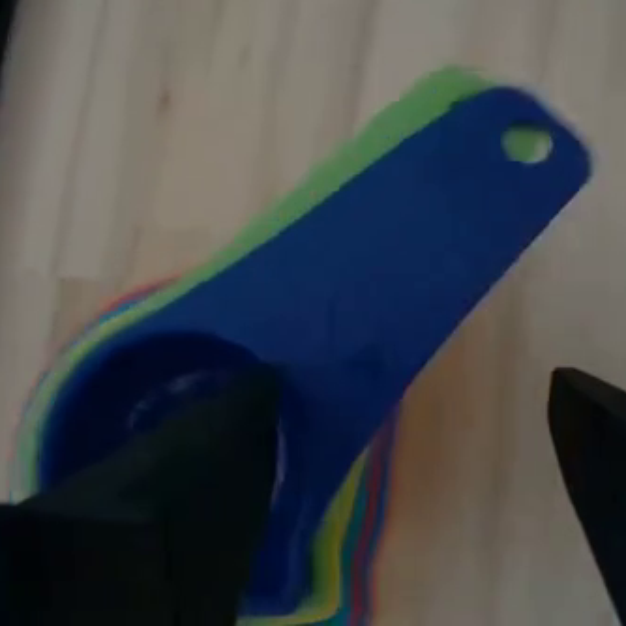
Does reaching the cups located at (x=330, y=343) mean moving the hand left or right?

Left

